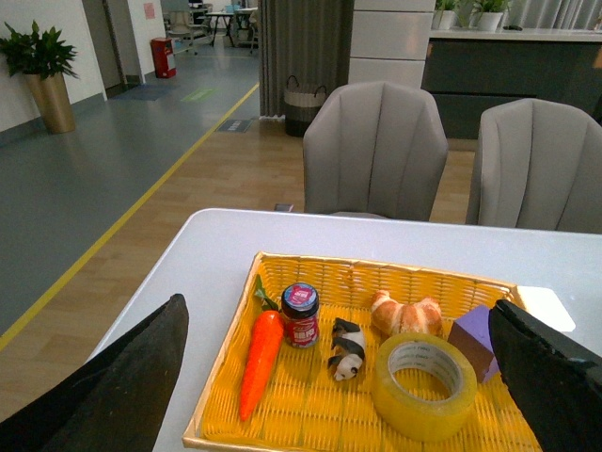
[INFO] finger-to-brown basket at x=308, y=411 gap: 14.6 inches
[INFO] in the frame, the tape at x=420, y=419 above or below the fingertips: below
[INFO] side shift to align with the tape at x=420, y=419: 4.5 inches to the right
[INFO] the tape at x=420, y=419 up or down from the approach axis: down
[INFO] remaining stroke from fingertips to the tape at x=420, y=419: 6.1 inches
